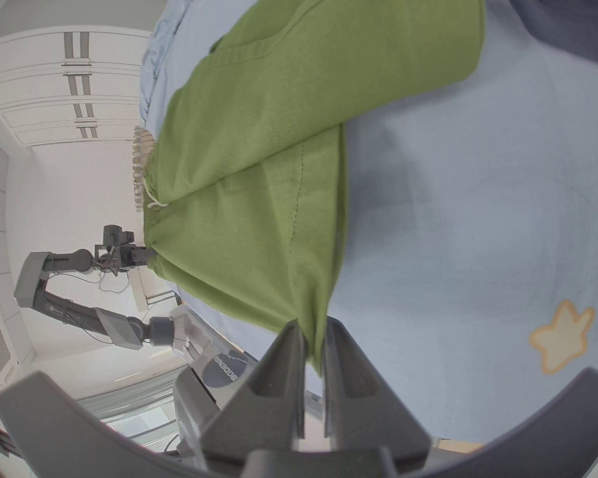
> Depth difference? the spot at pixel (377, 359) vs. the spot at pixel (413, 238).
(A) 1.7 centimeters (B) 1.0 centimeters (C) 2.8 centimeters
C
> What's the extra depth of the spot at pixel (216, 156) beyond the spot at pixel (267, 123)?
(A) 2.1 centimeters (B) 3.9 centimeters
B
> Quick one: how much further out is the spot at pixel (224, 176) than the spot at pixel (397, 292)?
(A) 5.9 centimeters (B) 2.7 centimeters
A
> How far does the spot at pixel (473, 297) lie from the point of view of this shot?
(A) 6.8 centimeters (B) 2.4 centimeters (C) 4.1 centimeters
A
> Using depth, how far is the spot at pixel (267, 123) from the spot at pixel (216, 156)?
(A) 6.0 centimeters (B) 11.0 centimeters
A
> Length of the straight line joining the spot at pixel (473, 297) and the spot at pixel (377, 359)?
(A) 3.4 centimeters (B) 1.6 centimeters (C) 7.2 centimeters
C
